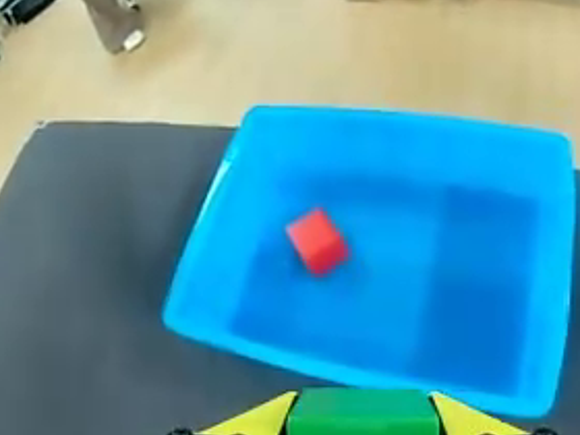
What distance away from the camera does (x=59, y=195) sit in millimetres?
463

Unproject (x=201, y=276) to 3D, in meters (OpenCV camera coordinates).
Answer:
(-0.058, 0.037, 0.279)

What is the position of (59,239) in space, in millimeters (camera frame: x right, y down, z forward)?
(-253, 19, 429)

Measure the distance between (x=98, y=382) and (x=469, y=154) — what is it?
34.5cm

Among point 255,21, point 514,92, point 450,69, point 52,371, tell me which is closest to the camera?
point 52,371

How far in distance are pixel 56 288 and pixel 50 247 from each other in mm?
54

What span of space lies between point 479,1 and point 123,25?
1.609m

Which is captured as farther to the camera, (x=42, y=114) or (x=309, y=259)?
(x=42, y=114)

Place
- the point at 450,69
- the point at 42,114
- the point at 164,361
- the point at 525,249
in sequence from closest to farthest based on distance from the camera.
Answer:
the point at 525,249 → the point at 164,361 → the point at 450,69 → the point at 42,114

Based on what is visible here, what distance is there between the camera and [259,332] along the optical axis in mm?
309

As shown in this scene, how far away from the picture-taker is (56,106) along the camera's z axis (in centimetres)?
198.4

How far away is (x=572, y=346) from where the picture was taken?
23.0cm

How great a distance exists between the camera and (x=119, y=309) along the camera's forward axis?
1.190ft

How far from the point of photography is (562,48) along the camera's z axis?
3.908 feet

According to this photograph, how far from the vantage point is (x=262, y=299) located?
0.321 meters

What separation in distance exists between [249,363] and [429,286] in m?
0.140

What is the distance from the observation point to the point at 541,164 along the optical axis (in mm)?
248

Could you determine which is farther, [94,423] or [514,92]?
[514,92]

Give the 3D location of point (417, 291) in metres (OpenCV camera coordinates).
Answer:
(0.085, 0.050, 0.285)

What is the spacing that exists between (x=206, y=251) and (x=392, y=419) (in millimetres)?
207

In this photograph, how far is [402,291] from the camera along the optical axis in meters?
0.289

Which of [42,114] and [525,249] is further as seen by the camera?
[42,114]

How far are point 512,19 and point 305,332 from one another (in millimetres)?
1502
